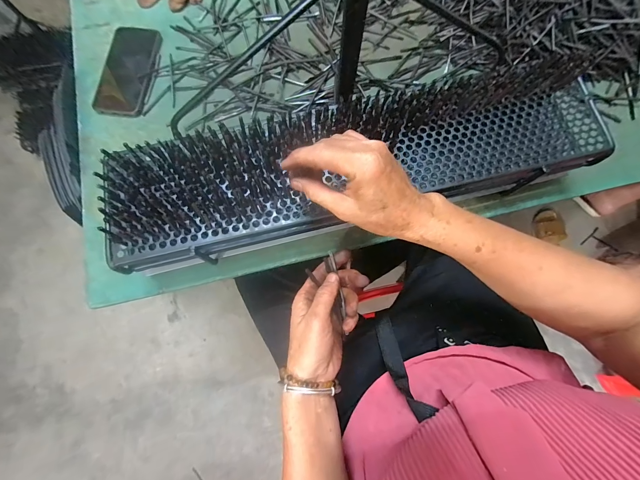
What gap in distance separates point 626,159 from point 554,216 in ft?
2.249

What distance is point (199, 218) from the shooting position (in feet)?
1.023

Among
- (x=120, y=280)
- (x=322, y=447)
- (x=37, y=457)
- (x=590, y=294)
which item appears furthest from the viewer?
(x=37, y=457)

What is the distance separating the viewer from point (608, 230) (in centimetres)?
104.6

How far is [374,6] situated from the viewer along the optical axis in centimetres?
48.3

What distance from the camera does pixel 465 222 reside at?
9.46 inches

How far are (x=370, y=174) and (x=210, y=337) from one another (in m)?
0.931

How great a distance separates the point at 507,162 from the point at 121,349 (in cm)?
116.7

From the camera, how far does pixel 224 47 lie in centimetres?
47.1

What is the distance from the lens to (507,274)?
0.798ft

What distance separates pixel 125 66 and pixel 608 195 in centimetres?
140.6

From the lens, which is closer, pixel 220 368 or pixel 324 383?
pixel 324 383

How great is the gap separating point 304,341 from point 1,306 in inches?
49.24

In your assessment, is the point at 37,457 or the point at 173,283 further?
the point at 37,457

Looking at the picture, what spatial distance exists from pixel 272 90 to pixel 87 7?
1.287ft

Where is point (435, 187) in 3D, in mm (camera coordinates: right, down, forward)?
(135, -62, 323)

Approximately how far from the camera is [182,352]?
933 millimetres

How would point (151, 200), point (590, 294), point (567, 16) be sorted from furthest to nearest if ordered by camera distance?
point (567, 16) → point (151, 200) → point (590, 294)

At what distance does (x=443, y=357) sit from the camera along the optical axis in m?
0.348

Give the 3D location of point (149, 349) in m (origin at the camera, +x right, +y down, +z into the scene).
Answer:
(-0.575, 0.370, 0.930)

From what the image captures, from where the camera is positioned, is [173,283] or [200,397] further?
[200,397]

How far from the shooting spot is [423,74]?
0.452 meters

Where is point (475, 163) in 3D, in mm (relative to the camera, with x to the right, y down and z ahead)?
(186, -92, 330)
